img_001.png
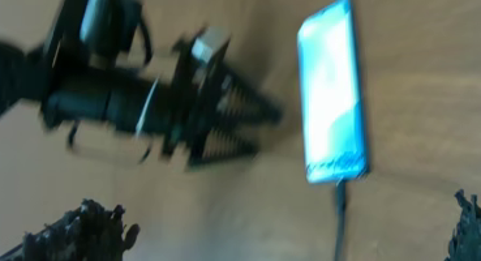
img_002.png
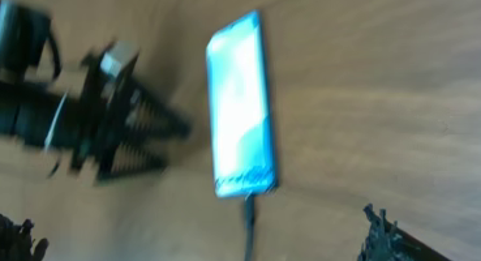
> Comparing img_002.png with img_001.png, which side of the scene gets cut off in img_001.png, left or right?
right
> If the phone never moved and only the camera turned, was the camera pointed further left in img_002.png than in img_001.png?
no
